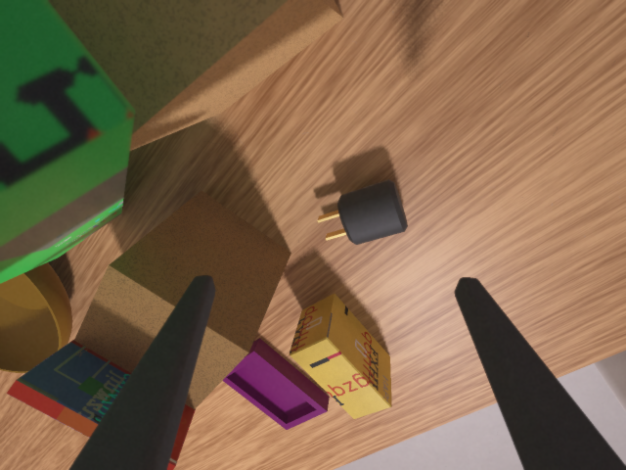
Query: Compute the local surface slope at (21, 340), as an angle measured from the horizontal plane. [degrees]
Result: Approx. 43°
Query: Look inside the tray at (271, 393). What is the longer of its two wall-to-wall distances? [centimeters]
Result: Approx. 7.2 centimetres
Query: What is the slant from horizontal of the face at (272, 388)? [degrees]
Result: Approx. 0°
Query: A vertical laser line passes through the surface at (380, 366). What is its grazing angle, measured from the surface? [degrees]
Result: Approx. 0°
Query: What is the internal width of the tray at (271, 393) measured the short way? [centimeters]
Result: Approx. 3.9 centimetres
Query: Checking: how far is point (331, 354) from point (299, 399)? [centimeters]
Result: Approx. 11.4 centimetres
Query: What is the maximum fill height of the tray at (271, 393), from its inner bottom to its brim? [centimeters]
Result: Approx. 0.8 centimetres
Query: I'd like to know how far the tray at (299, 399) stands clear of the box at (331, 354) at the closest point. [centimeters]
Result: Approx. 4.4 centimetres
